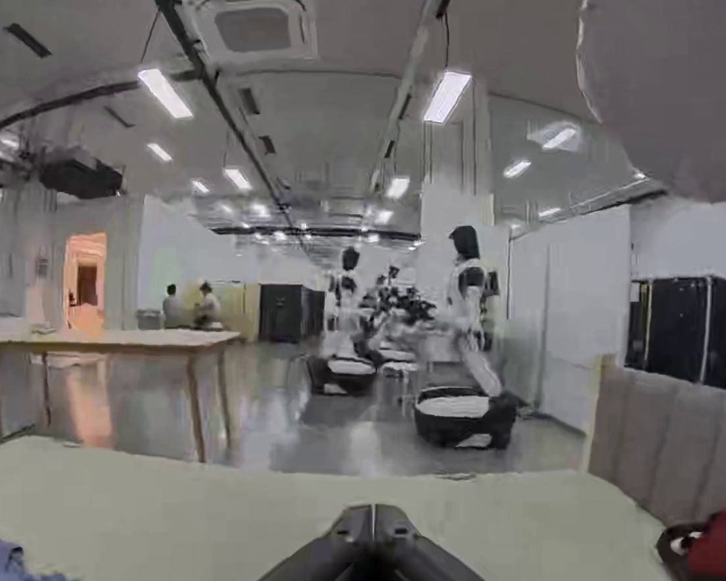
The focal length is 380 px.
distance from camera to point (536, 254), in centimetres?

approximately 340.7 cm

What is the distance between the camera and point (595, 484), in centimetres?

approximately 83.7 cm

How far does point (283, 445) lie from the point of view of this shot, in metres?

approximately 2.398 m

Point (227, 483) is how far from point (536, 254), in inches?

approximately 133.0 in

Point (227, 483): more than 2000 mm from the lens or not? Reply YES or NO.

NO

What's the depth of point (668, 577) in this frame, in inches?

approximately 15.4 in

